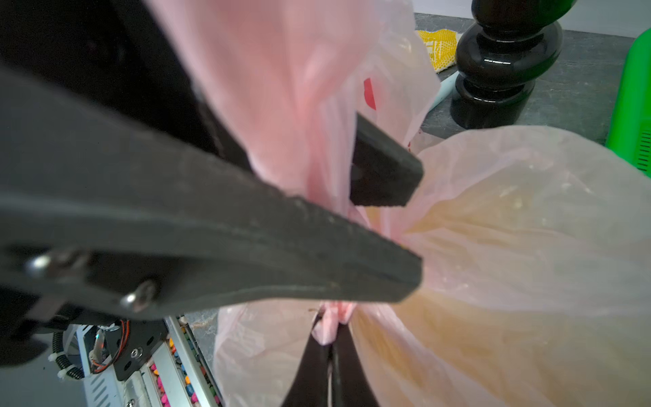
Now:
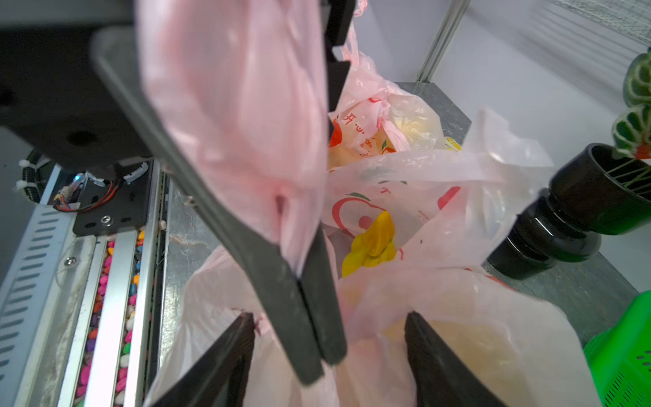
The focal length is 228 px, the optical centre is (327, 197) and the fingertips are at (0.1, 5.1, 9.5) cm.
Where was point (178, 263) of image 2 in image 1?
[210, 343]
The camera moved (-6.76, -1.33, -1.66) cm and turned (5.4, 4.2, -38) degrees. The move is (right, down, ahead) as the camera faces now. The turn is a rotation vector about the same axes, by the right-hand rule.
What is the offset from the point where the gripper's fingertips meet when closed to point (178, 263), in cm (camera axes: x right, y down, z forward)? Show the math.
In image 1: (210, 343)
Lens distortion: small, but non-square pixels can throw off triangulation
Depth ~ 28.2 cm
Right of the camera ~ -18.5 cm
Down from the camera ~ 7.6 cm
Offset = (right, down, depth) - fingertips = (-18.5, 7.6, 28.2) - (0.1, 5.1, 9.5) = (-18.6, 2.5, 18.7) cm
If I closed now, would that point be between the fingertips? no
